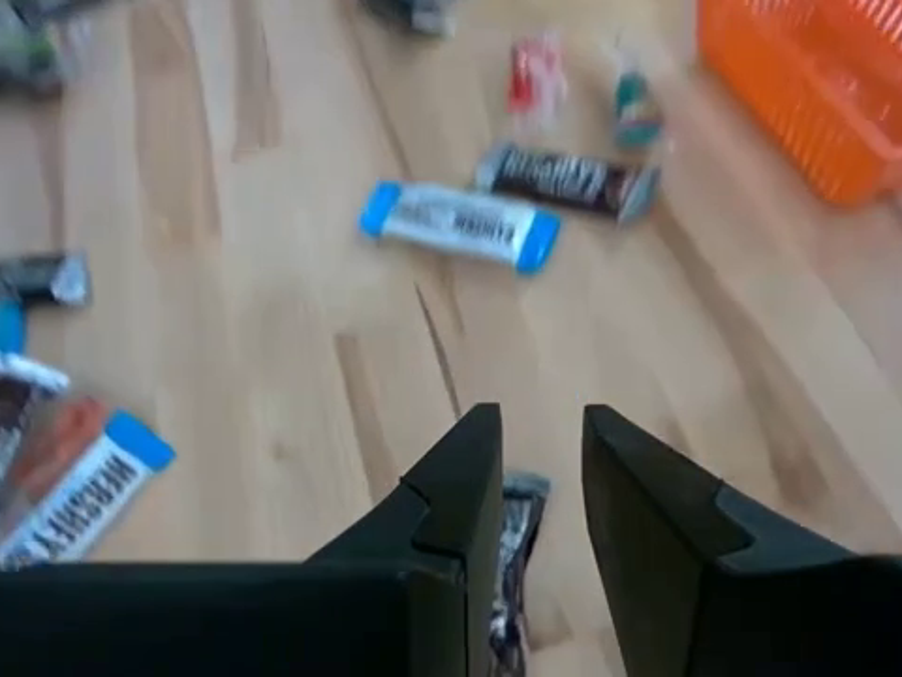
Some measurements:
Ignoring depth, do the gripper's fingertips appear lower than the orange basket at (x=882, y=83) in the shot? Yes.
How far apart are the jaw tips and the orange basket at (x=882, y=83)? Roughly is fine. Around 32 cm.
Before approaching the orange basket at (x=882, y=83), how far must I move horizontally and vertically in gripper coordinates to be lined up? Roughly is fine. Right: 19 cm / up: 7 cm.
